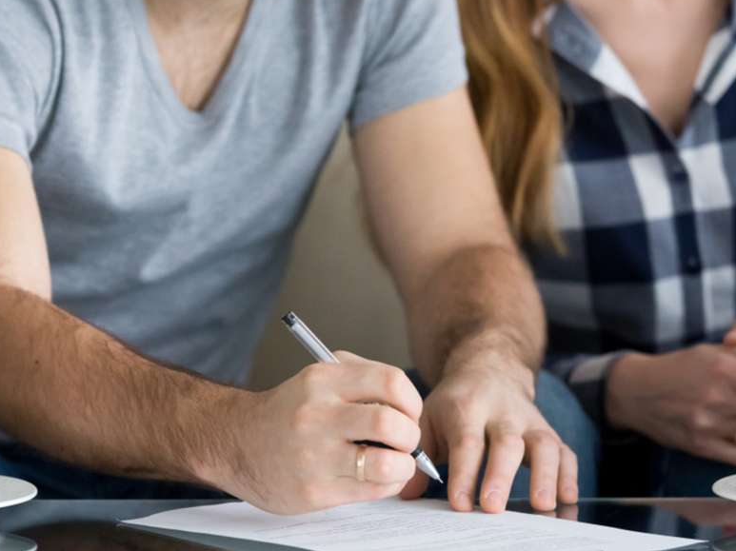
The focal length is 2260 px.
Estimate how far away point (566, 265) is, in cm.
200.6
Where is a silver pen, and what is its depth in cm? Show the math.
Position in the image: (331, 359)
Endpoints: (286, 315), (441, 480)
Span in the image = sqrt((441 - 286)**2 + (480 - 315)**2) = 226 px
Actual span ~ 13.4 cm
Depth = focal length * actual span / span in the image = 2260 * 13.4 / 226 = 134.0 cm
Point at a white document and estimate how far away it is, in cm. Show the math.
Position in the image: (418, 536)
Endpoints: (130, 522), (687, 545)
Span in the image = sqrt((687 - 130)**2 + (545 - 522)**2) = 557 px
Actual span ~ 32.3 cm
Depth = focal length * actual span / span in the image = 2260 * 32.3 / 557 = 131.1 cm
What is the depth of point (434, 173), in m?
1.89
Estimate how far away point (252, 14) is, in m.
1.87
